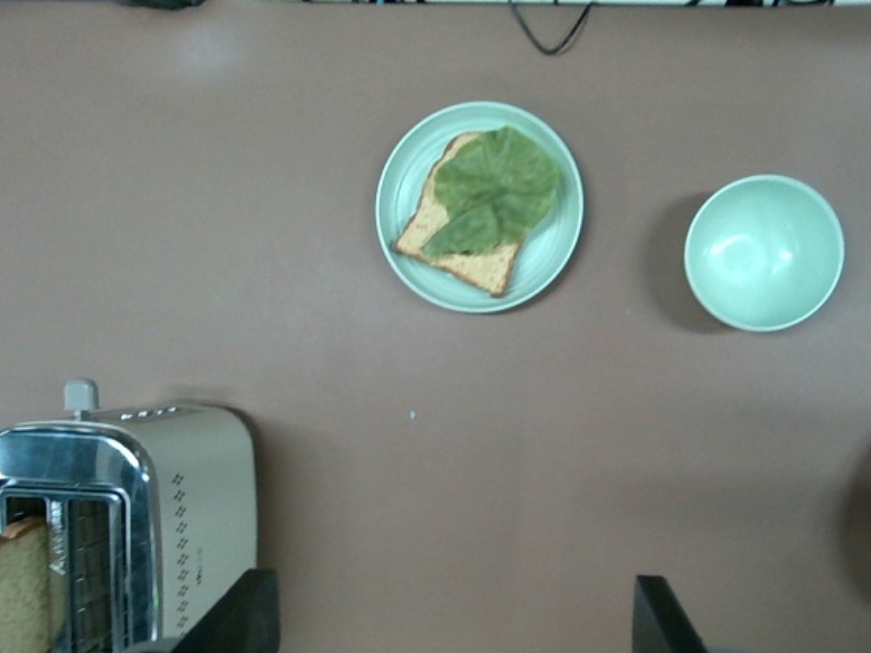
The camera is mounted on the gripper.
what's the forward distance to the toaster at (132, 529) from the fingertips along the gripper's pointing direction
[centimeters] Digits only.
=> 28.5
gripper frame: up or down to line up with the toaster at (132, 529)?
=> down
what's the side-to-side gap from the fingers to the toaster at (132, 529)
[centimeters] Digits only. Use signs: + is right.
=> -26.6
